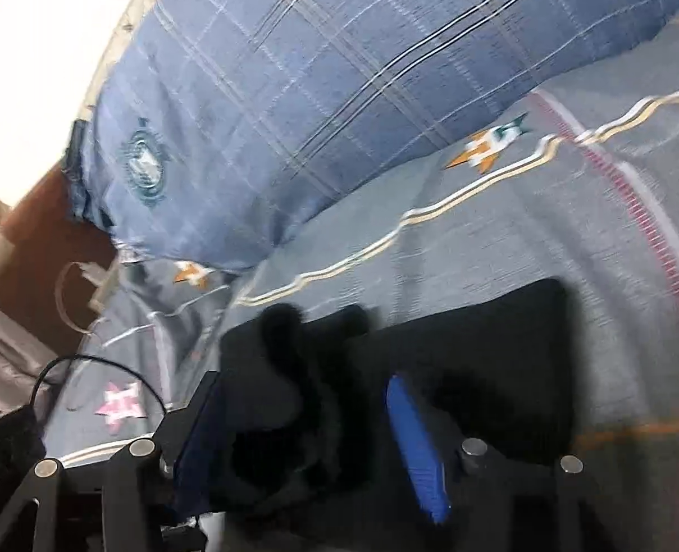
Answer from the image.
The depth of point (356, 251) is 34.1 cm.
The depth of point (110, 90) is 48.9 cm.
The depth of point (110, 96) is 49.2 cm.
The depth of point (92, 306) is 65.0 cm.
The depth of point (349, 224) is 39.5 cm.
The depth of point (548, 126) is 23.3 cm.
